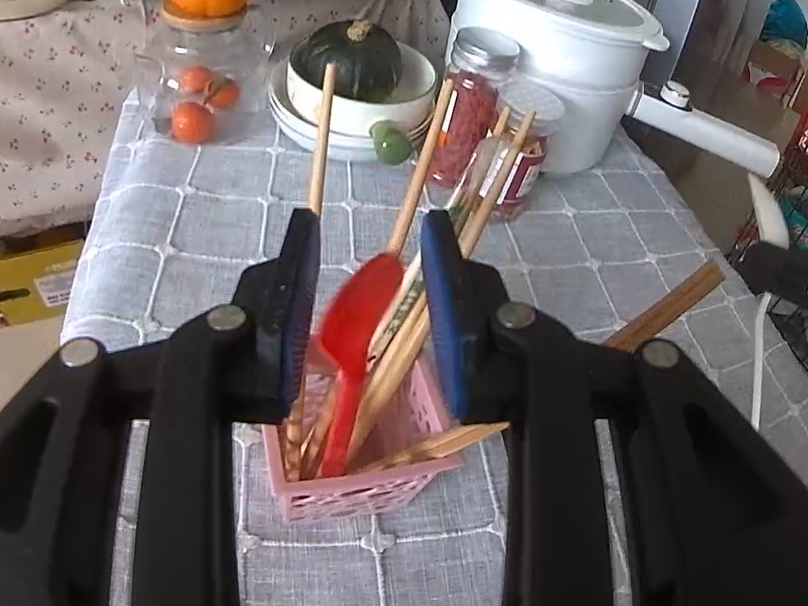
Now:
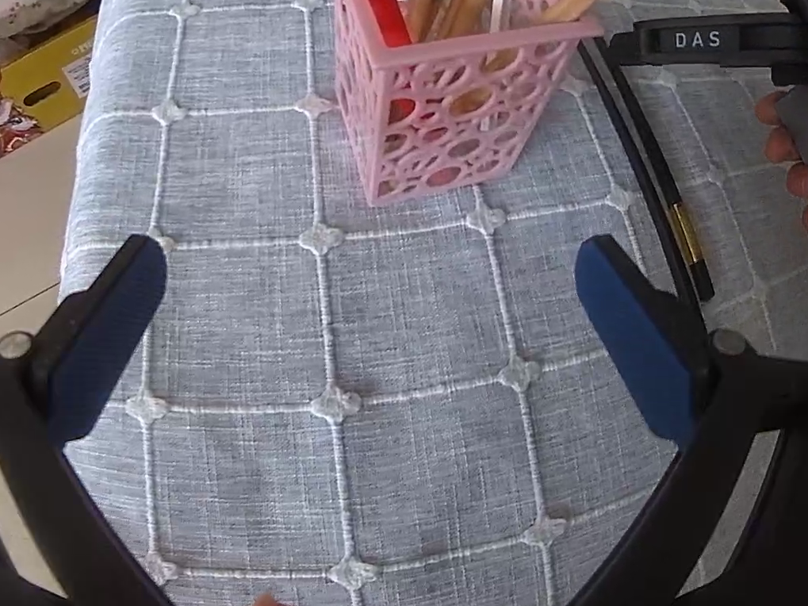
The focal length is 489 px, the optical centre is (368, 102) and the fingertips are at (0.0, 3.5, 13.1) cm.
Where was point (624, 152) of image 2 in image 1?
[514, 486]
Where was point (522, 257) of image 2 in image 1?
[405, 570]
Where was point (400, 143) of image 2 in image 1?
[303, 506]
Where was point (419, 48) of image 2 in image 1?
[311, 484]
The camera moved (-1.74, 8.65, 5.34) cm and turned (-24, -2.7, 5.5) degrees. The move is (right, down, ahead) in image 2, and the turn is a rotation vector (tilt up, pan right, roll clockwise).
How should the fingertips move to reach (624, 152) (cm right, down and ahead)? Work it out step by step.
Same point in image 1: (514, 486)
Lens distortion: too large to triangulate
Depth by eye ~ 22.8 cm
Right of the camera ~ 13.3 cm
Down from the camera ~ 2.6 cm
From the fingertips = (right, down, depth) - fingertips = (13.3, 2.6, 22.8) - (0.0, 3.5, 13.1) = (13.3, -0.9, 9.7) cm
Between the fingers? no
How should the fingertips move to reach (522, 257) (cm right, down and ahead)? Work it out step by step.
Same point in image 1: (405, 570)
Lens distortion: too large to triangulate
Depth by eye ~ 19.3 cm
Right of the camera ~ 6.5 cm
Down from the camera ~ 6.6 cm
From the fingertips = (right, down, depth) - fingertips = (6.5, 6.6, 19.3) - (0.0, 3.5, 13.1) = (6.5, 3.1, 6.2) cm
Between the fingers? no
